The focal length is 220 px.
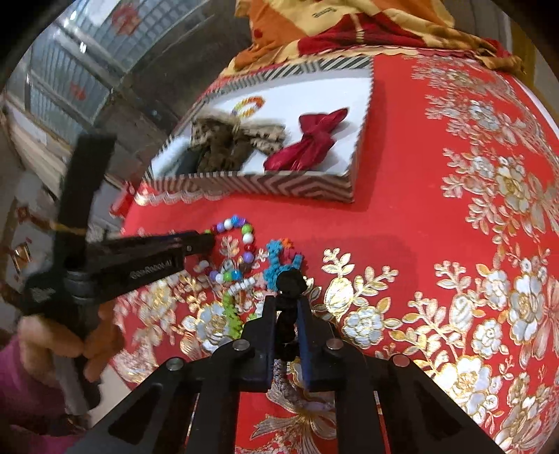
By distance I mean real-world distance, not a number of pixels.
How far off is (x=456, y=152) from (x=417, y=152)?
1.71 inches

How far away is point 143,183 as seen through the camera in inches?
13.53

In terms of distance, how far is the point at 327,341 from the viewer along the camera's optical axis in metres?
0.07

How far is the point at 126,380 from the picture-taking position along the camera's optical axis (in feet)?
0.68

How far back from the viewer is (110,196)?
2.02 meters

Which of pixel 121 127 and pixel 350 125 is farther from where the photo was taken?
pixel 121 127

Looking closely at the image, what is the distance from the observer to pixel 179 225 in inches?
10.11

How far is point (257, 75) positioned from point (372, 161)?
0.877ft

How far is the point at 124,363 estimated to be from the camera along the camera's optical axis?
0.727 feet

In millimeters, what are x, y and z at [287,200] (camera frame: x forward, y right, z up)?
(197, 5, 44)

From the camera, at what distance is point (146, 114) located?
0.88m

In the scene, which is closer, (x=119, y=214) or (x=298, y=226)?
(x=298, y=226)

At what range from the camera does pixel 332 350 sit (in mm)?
69

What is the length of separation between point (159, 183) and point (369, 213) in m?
0.28

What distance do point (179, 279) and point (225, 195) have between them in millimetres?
109

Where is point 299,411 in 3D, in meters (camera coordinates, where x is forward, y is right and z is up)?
(0.125, 0.013, -0.120)

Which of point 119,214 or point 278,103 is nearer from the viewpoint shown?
point 278,103

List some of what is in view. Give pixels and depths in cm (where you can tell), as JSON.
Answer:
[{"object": "folded blanket", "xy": [349, 28]}, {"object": "green bead strand", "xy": [232, 316]}, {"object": "black scrunchie", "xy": [289, 281], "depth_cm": 12.3}]
